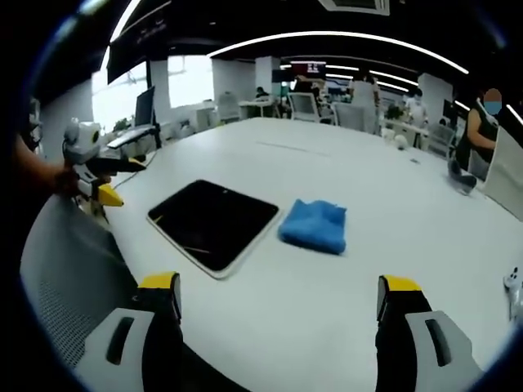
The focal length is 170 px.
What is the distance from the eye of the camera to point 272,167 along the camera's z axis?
449mm

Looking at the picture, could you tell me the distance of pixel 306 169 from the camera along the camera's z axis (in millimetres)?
436

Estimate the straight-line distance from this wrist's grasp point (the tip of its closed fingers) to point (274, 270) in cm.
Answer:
8.1

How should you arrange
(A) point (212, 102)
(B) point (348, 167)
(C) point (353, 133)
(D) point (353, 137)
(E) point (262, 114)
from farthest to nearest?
1. (A) point (212, 102)
2. (E) point (262, 114)
3. (C) point (353, 133)
4. (D) point (353, 137)
5. (B) point (348, 167)

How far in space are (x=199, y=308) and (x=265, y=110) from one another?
440.6 cm

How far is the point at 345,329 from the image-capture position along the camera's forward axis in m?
0.131

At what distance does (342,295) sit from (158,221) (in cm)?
31.8

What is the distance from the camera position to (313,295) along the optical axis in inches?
6.71

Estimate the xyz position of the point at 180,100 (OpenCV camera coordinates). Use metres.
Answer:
(-2.677, -2.889, 3.884)

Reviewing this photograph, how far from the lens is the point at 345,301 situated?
158mm

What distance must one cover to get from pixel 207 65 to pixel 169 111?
2.058 meters

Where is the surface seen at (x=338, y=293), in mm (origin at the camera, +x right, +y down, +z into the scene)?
(77, 109, 168)

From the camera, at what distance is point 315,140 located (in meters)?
0.689

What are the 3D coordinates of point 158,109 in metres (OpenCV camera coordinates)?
(-3.110, -2.486, 3.452)

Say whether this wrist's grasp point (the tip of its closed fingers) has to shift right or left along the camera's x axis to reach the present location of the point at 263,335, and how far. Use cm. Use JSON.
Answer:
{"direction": "left", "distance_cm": 2.0}

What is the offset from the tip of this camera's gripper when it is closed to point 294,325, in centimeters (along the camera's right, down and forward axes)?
(1.1, 7.3, 1.5)

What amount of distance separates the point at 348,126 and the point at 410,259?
70.98 inches

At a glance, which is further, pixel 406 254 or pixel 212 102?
pixel 212 102

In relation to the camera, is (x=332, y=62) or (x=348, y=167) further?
(x=332, y=62)

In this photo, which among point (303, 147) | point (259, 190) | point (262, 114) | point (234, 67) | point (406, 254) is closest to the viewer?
point (406, 254)

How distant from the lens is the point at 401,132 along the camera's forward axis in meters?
2.011

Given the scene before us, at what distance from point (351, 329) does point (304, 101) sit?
7.651 ft

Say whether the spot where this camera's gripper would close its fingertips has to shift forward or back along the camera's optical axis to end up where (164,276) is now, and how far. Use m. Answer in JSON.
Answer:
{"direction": "back", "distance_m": 0.042}

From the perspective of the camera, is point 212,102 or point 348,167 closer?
point 348,167

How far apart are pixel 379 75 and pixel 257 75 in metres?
4.418

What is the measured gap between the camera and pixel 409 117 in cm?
225.4

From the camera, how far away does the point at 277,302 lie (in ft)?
0.541
